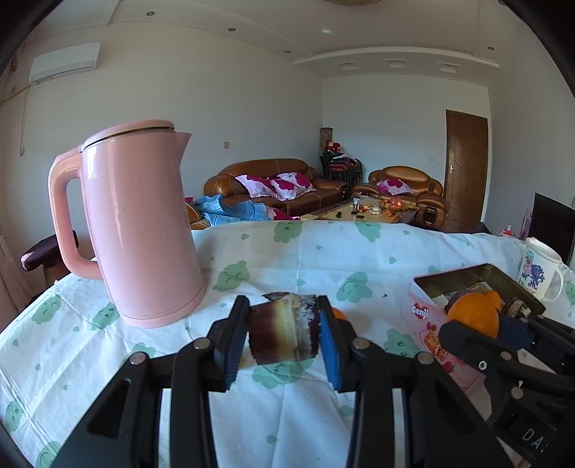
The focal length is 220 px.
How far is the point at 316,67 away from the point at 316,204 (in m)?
3.00

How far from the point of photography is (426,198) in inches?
107.65

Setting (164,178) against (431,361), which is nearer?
(431,361)

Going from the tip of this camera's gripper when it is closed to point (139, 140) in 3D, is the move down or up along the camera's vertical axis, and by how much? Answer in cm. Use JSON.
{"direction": "up", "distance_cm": 13.8}

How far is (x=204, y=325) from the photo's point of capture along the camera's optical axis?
0.23 metres

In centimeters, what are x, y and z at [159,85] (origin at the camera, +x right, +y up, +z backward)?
(-135.0, 179.0, -167.3)

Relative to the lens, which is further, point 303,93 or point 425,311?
point 303,93

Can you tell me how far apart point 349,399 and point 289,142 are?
390.6 cm

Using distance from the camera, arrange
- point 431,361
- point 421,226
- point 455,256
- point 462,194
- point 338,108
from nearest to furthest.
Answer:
1. point 431,361
2. point 455,256
3. point 421,226
4. point 462,194
5. point 338,108

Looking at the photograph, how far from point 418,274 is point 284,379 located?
10.34 inches

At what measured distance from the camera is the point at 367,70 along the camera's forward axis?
3010 mm

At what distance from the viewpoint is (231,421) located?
0.420 ft

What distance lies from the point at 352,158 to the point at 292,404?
4.34 m

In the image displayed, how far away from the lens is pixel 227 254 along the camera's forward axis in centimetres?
33.9

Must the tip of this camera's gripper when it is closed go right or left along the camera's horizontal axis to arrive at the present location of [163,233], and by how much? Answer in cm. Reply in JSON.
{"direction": "left", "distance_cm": 12.8}

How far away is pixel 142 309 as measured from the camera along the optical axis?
0.21 metres

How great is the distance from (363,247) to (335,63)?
4349 mm

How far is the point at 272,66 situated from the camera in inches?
108.50

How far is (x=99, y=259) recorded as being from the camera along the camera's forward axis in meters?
0.20

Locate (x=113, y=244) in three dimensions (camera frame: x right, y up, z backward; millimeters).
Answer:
(-182, 2, -187)

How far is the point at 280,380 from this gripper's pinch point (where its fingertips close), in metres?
0.09

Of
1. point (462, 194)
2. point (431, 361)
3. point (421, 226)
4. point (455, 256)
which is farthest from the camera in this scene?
point (462, 194)

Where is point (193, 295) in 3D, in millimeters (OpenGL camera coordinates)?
(-111, -62, -260)

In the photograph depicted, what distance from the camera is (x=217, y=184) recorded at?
2.41m

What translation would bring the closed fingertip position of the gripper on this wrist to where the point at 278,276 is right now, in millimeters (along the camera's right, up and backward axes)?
(-3, -9, -185)

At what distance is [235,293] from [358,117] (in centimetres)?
461.4

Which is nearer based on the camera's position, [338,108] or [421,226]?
[421,226]
